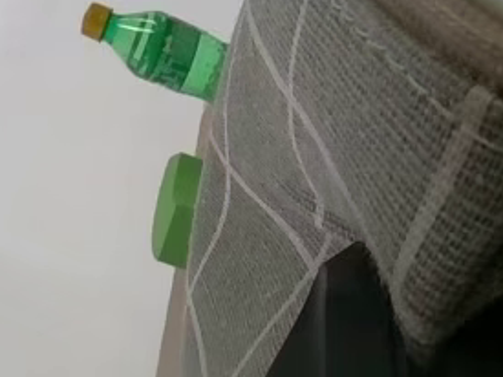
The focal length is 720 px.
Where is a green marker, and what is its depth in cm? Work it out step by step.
Position in the image: (174, 55)
Edge pixels: (140, 77), (164, 16)
Apparent size = √((164 - 140)² + (77 - 16)²) = 66 px
Actual size ≈ 5.7 cm
Distance = focal length · actual size / apparent size = 720 · 5.7 / 66 = 62.2 cm
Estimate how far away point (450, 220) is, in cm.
6.4
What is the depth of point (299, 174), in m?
0.103
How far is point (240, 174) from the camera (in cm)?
12.8
